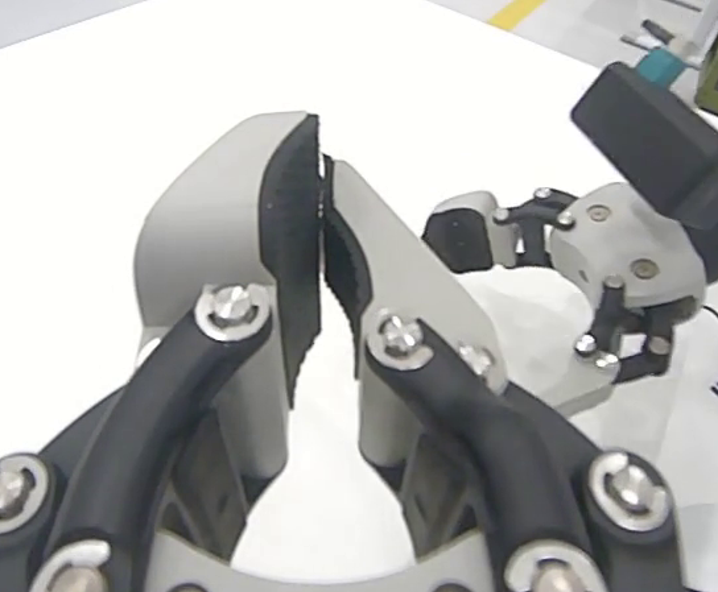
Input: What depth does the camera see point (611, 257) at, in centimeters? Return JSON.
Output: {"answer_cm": 31.2}
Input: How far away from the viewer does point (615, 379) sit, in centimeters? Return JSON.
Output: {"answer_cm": 30.5}
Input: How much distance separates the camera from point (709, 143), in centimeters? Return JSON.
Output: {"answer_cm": 21.7}
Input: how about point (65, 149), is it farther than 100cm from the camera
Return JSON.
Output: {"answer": false}
